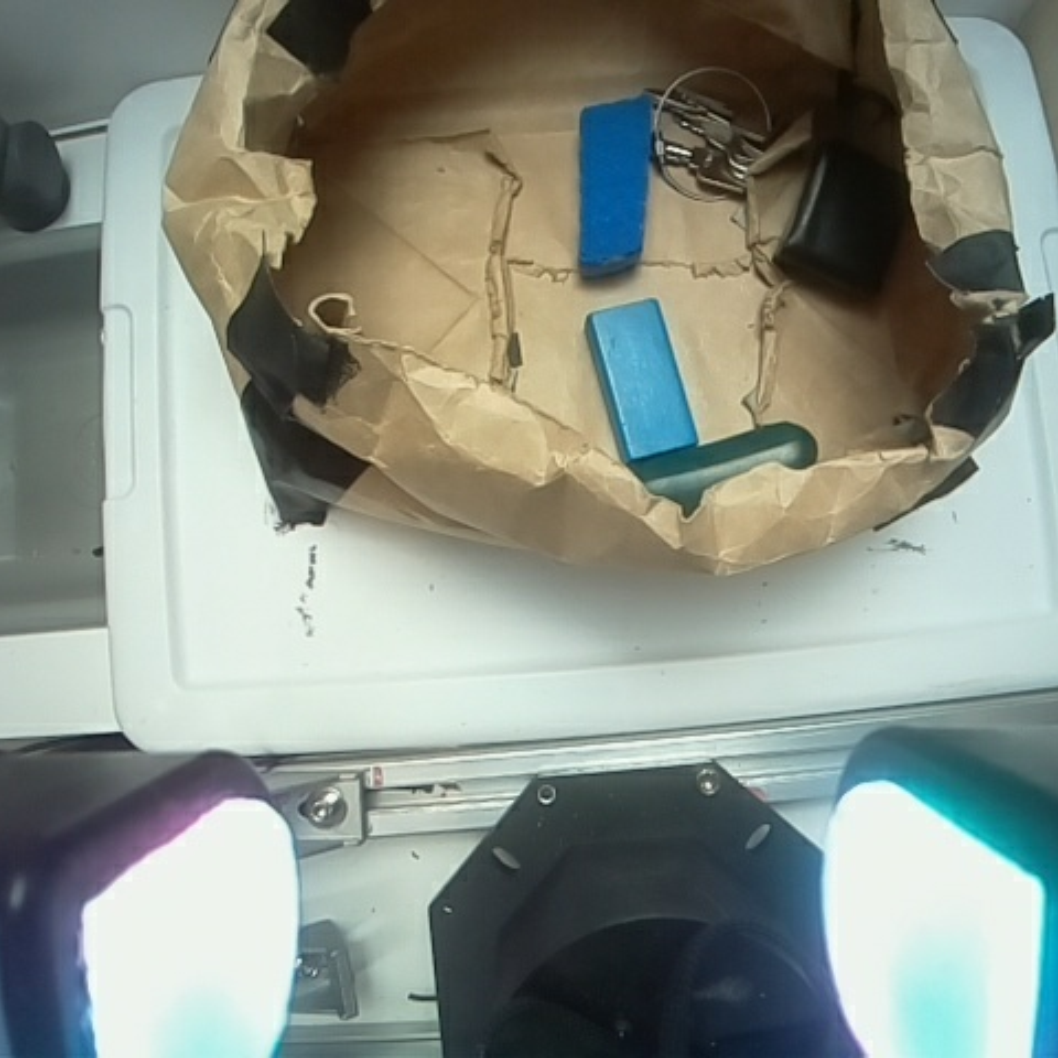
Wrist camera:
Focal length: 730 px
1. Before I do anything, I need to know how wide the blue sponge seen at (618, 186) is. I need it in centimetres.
2.7 cm
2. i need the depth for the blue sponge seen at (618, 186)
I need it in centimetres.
29.0 cm
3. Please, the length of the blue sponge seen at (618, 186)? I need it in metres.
0.072 m
